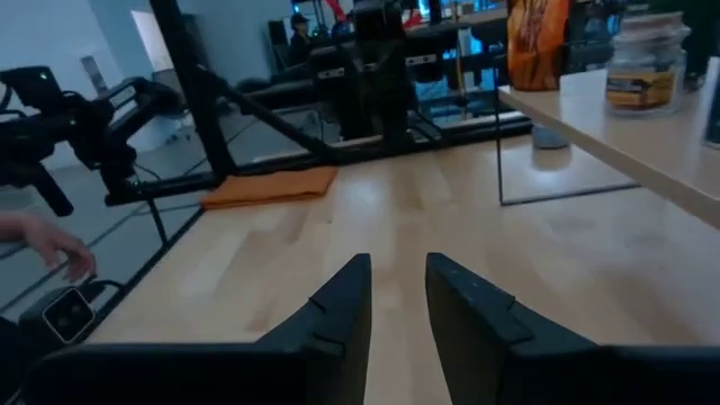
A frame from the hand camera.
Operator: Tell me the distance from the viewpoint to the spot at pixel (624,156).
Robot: 205 millimeters
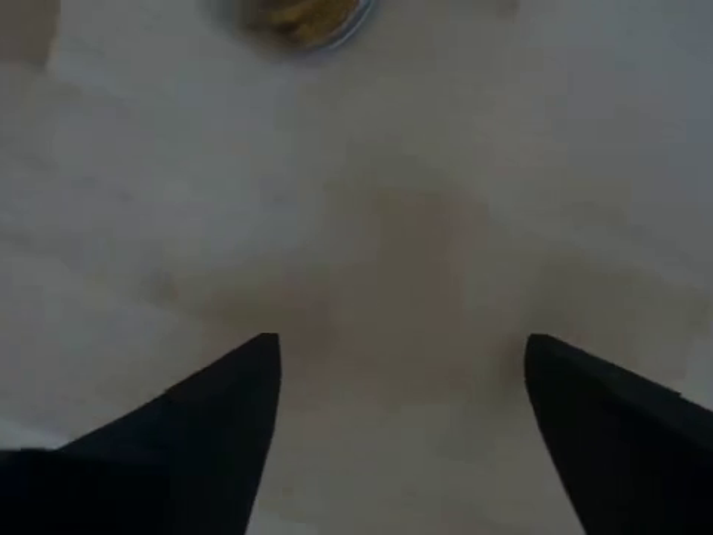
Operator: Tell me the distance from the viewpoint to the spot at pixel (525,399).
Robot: 115 millimeters
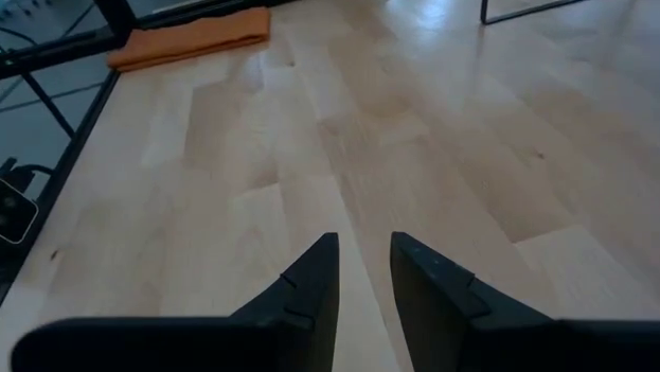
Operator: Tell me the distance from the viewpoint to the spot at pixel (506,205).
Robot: 222 millimeters
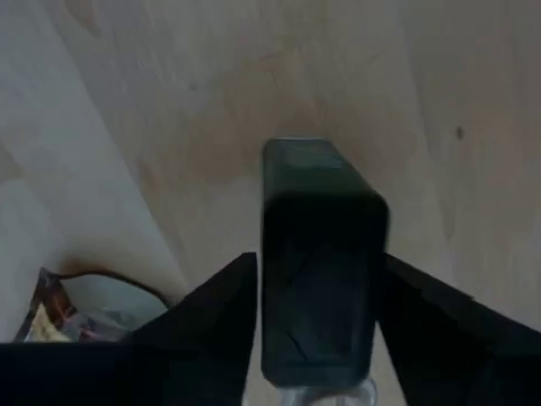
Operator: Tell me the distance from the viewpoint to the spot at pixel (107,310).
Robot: 164 millimeters
